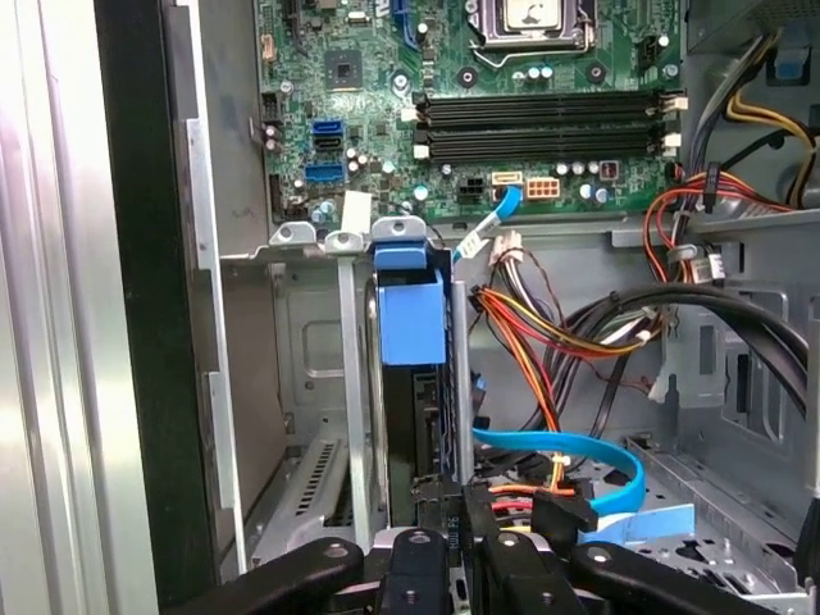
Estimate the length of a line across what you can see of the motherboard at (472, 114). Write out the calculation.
True span: about 24.3 cm
Edges: (262, 114), (678, 114)
Span in pixels = 678 - 262 = 416 px
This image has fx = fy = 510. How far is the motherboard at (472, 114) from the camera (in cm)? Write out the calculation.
Depth = focal length * true span / span in pixels = 510 * 24.3 / 416 = 29.8 cm
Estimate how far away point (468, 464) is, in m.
0.186
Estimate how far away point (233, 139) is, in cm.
25.5
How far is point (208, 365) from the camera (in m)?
0.161
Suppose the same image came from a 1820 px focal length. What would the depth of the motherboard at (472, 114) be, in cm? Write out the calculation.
Depth = focal length * true span / span in pixels = 1820 * 24.3 / 416 = 106.3 cm
